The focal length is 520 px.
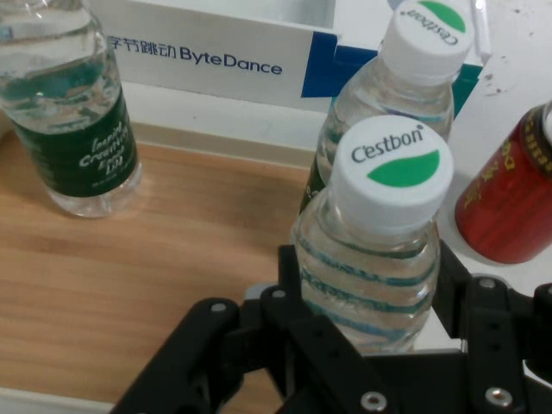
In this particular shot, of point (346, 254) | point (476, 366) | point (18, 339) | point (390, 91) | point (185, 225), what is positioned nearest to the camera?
point (476, 366)

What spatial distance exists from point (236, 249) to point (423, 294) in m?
0.191

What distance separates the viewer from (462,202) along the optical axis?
0.379m

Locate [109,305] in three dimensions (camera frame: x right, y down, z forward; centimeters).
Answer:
(-10.2, 6.1, 32.0)

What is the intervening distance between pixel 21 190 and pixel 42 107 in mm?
119

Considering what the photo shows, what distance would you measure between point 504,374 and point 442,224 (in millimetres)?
290

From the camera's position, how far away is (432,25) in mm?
205

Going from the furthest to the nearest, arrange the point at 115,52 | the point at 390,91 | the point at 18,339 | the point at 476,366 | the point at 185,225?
the point at 115,52
the point at 185,225
the point at 18,339
the point at 390,91
the point at 476,366

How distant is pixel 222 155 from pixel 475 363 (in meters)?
0.295

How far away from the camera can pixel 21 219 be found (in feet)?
1.118

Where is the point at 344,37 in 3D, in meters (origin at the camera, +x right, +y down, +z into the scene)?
(0.047, -0.117, 0.363)

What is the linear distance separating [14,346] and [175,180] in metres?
0.143

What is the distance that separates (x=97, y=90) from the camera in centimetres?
26.1

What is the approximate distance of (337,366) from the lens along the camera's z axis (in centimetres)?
10.6

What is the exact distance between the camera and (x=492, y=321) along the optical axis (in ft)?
0.403

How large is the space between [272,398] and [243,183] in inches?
5.80

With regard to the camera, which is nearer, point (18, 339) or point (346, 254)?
point (346, 254)

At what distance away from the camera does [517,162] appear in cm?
31.1

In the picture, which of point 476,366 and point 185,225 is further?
point 185,225

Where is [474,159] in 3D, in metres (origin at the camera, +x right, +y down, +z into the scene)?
(0.158, -0.037, 0.418)

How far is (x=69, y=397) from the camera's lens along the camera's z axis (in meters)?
0.291

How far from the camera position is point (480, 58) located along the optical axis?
0.372m
